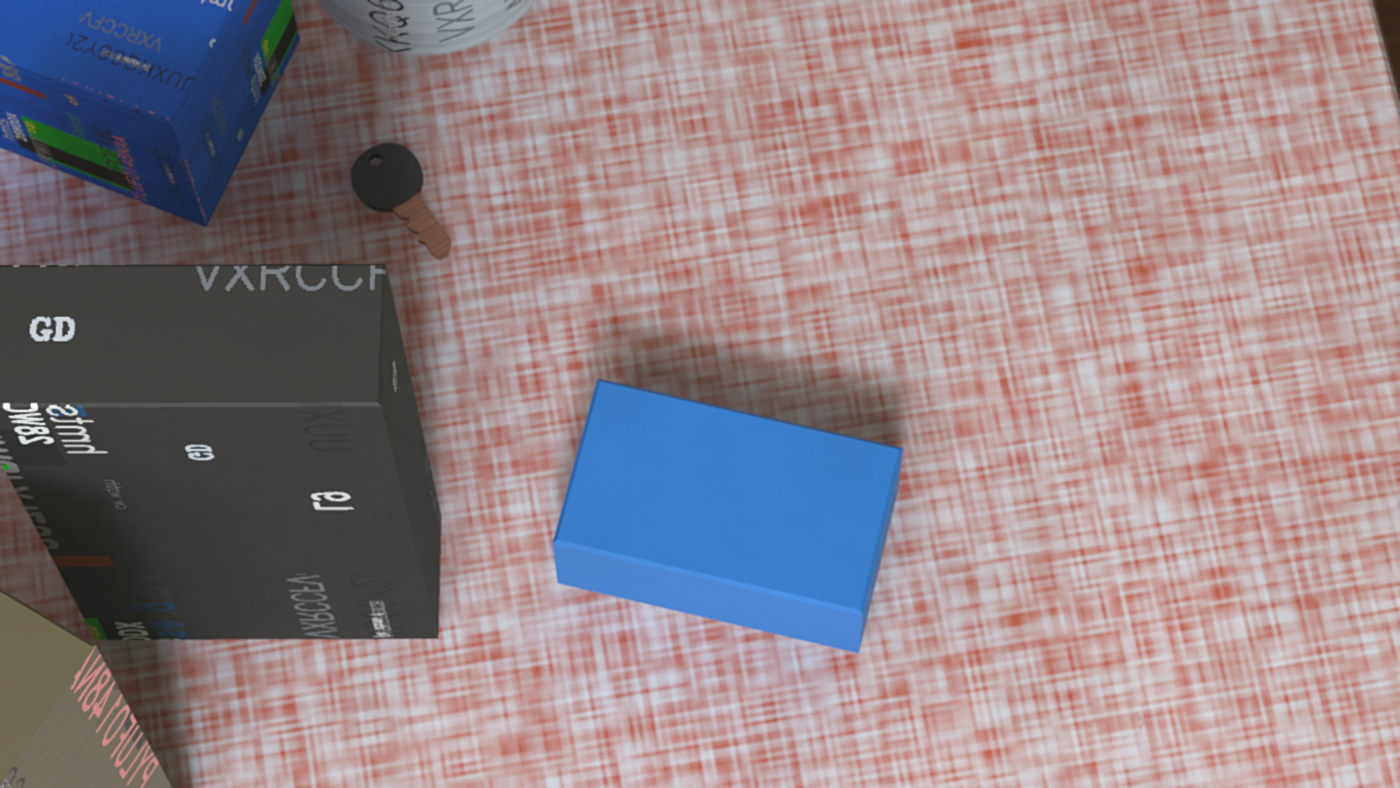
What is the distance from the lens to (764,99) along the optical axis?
1.110m

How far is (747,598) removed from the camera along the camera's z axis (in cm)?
102.6

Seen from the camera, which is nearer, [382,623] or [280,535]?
[280,535]

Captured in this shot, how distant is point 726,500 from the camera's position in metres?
1.026

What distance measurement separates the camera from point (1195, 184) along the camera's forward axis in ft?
3.606

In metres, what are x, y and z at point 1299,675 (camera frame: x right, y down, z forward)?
(0.166, 0.078, 1.046)

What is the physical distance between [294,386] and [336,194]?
0.744 feet

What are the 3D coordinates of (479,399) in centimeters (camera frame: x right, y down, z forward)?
(-6.3, 0.2, 107.7)

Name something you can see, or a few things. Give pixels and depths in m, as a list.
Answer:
- block (727,515): 1.025 m

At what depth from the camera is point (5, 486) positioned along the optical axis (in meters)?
1.069

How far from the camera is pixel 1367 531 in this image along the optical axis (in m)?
1.061

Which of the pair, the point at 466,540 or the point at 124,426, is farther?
the point at 466,540

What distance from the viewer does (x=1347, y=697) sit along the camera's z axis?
1.044 metres

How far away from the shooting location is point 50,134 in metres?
1.077

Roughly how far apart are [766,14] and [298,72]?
0.139 meters

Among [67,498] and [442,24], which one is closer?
[67,498]

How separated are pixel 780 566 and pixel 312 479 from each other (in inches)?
5.95

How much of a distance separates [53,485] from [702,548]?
7.27 inches
